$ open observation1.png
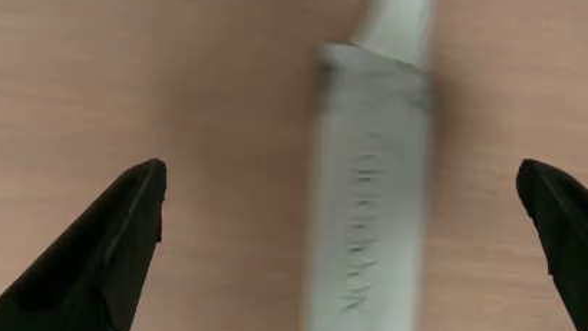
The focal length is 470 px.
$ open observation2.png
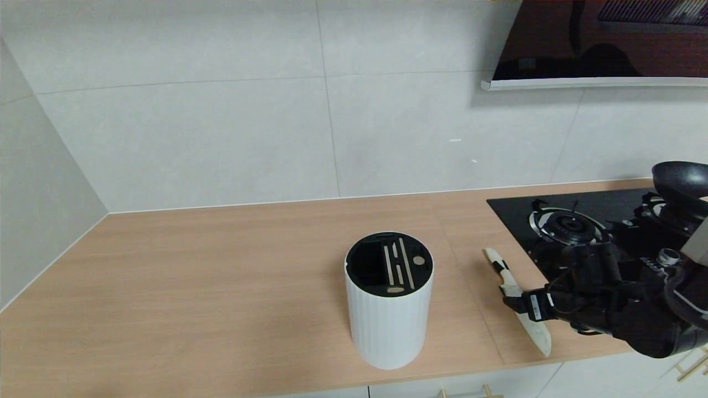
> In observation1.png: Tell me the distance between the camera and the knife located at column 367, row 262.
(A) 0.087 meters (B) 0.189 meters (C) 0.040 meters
B
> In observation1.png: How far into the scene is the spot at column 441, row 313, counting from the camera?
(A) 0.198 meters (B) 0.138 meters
A
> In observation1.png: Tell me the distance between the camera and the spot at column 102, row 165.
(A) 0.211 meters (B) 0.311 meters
A
